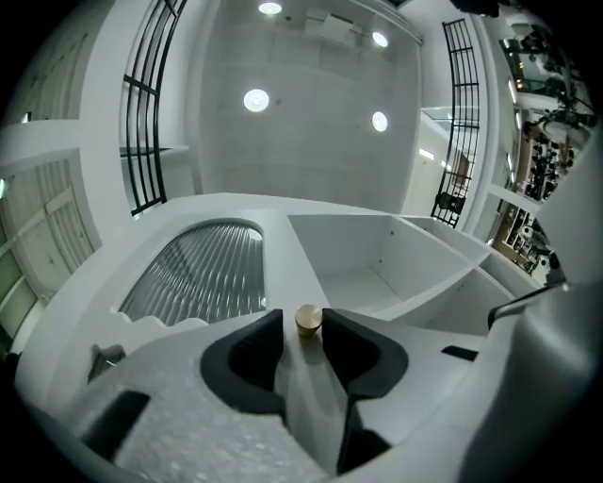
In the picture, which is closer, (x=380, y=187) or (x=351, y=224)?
(x=351, y=224)

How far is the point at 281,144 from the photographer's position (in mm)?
3702

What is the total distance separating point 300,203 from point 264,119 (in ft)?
11.837

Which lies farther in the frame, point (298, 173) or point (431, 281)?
point (298, 173)

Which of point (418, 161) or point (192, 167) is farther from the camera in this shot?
point (418, 161)

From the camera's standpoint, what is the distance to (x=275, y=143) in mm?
3662

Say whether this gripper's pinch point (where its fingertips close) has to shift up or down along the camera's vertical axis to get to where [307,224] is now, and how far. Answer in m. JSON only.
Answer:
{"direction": "up", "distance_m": 0.098}

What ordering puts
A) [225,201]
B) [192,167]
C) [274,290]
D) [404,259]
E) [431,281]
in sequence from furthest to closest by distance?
[192,167] > [225,201] > [404,259] > [431,281] > [274,290]

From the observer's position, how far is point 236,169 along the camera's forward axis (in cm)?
375.5

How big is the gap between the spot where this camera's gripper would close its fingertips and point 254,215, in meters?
0.212

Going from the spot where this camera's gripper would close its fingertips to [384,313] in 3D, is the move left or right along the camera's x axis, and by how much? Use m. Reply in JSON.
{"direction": "right", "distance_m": 0.084}

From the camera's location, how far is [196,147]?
2.361 metres

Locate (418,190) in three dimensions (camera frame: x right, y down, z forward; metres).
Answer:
(4.742, -2.043, 4.606)

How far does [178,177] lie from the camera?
315.6cm

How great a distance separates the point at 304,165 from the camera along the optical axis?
416.1cm

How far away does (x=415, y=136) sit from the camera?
3.325 meters

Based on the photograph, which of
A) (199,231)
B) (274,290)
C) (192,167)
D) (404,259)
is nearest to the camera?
(274,290)

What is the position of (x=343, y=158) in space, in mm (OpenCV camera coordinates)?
(1372, -2669, 4172)

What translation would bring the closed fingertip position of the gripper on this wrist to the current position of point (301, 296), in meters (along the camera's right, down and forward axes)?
(-0.008, 0.002, 0.024)

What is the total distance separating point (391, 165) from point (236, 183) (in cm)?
513.0

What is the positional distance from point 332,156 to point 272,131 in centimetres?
196.0

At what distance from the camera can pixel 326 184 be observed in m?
4.562

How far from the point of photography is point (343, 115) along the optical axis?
3.394 m

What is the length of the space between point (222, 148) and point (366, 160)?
4.538 metres

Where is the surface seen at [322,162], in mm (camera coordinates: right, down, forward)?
(680, -2489, 4181)

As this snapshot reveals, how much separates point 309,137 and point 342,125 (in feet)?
3.648

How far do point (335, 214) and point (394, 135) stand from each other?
5.486m
